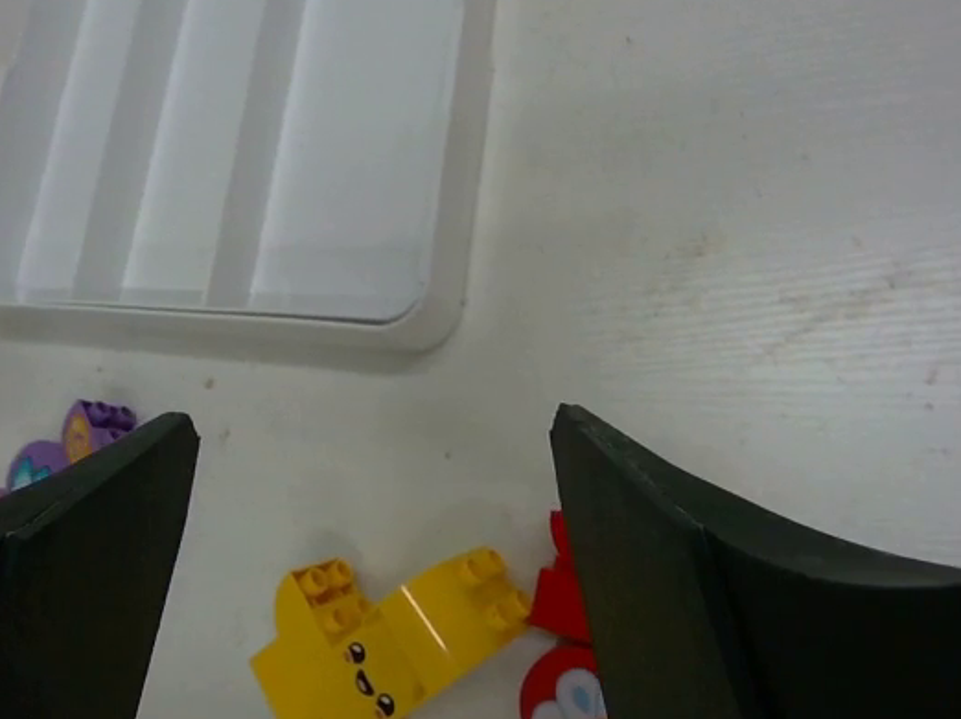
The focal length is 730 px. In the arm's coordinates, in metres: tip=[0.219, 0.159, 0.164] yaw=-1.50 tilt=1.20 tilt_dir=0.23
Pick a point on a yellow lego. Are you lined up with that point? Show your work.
Yellow lego: pixel (350, 664)
Spot straight below the gripper: (533, 480)
Offset right in the picture: about -0.059 m
Offset up in the picture: about -0.063 m
Picture right, in the arm's axes = (cos(yaw), sin(yaw)) = (cos(-1.50), sin(-1.50)) = (0.071, -0.997)
Picture up, in the arm's axes = (-sin(yaw), cos(yaw)) = (0.997, 0.071)
Move = offset right * picture right + offset up * picture up = -0.059 * (0.071, -0.997) + (-0.063) * (0.997, 0.071) = (-0.067, 0.054) m
Goal = tip + move = (0.219, 0.159) + (-0.067, 0.054) = (0.152, 0.213) m
Distance to move = sqrt((-0.067)^2 + 0.054^2) = 0.086 m
Lined up (within 0.02 m)? 0.086 >= 0.02, so no
